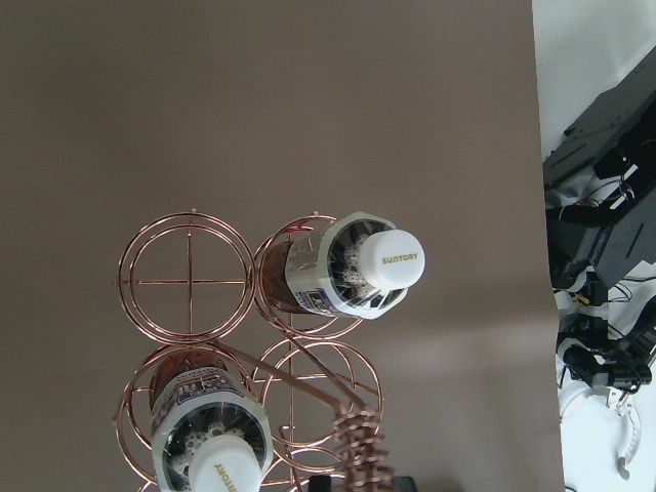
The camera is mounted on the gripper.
farther object (the spot at x=170, y=189 | the spot at x=606, y=441) ... The spot at x=606, y=441
the spot at x=550, y=269 distance from lens ... 69.0 centimeters
estimated depth of the spot at x=501, y=135 ... 62.6 centimeters
the spot at x=427, y=59 depth (from camera) ... 60.5 centimeters
